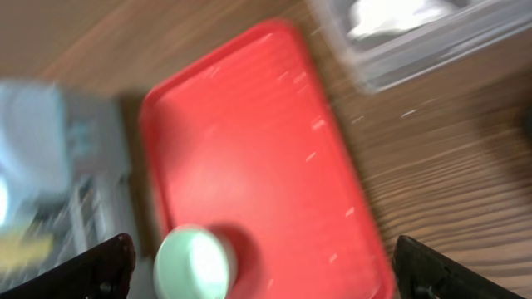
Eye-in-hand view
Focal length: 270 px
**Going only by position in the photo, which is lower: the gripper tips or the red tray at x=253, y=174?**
The gripper tips.

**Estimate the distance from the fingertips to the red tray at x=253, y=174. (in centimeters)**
About 29.2cm.

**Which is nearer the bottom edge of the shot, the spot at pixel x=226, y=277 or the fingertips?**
The spot at pixel x=226, y=277.

